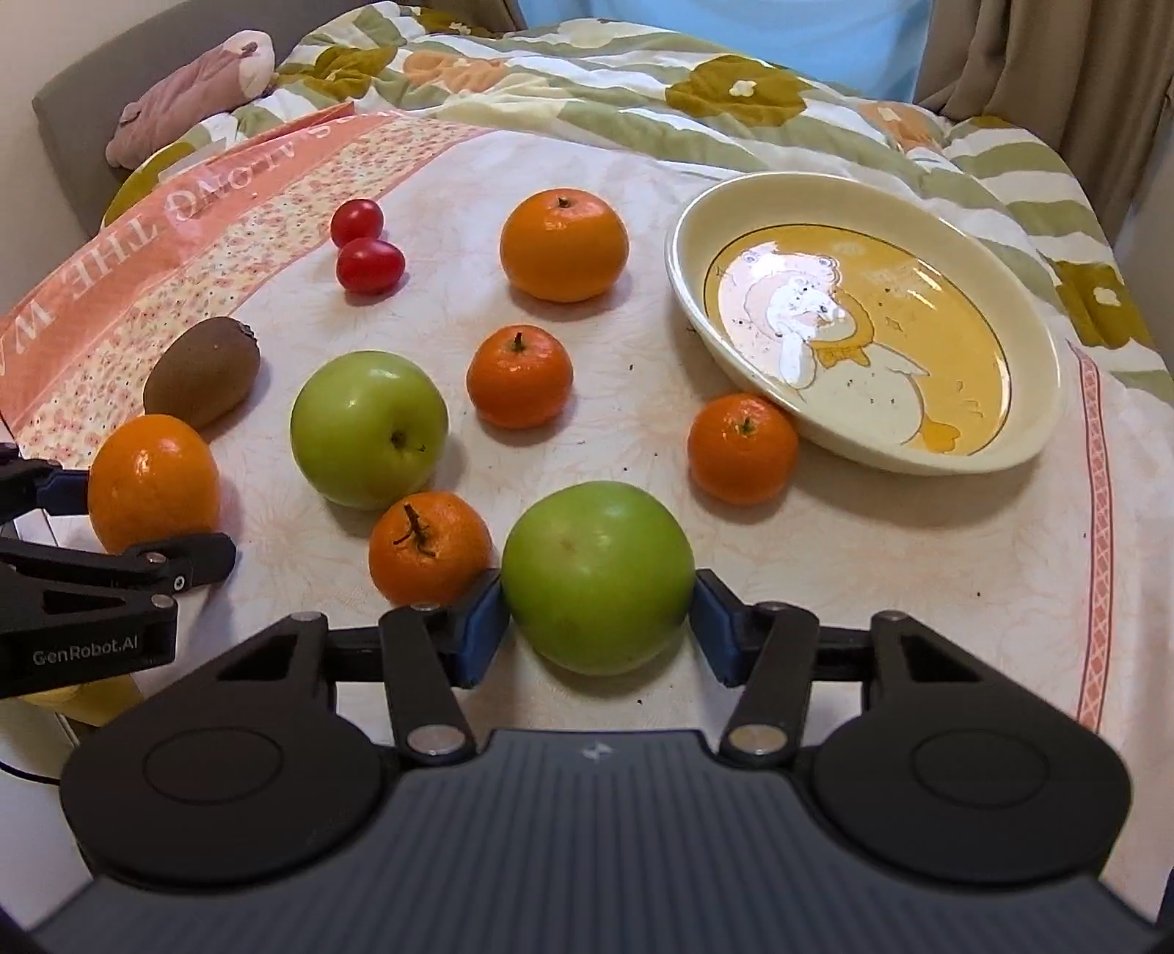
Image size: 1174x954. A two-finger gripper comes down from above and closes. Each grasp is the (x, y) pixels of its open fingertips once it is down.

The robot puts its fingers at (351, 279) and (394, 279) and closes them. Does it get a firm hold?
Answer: No

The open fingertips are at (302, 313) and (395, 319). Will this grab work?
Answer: No

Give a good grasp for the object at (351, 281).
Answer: [[323, 282], [428, 277]]

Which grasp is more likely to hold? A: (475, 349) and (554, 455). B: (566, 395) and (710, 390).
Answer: A

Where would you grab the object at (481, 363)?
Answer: [[444, 407], [600, 378]]

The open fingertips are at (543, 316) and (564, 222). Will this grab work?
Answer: Yes

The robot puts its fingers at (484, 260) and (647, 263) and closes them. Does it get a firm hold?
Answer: Yes

